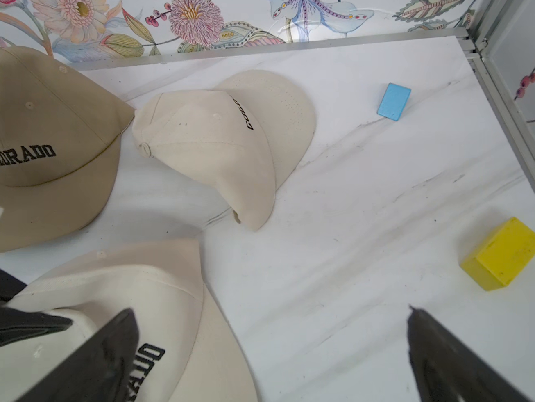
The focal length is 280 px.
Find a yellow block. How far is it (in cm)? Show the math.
Location: (502, 253)
Opposite edges: (476, 282), (530, 229)
Size in pixels = √((530 − 476)² + (282 − 229)²) = 76 px
True size ≈ 6.6 cm
Distance from the camera = focal length × true size ÷ size in pixels = 280 × 6.6 ÷ 76 = 24.3 cm
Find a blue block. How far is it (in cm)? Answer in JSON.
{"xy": [394, 101], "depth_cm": 35.6}
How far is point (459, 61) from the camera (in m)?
0.399
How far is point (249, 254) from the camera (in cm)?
29.8
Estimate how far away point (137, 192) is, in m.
0.345
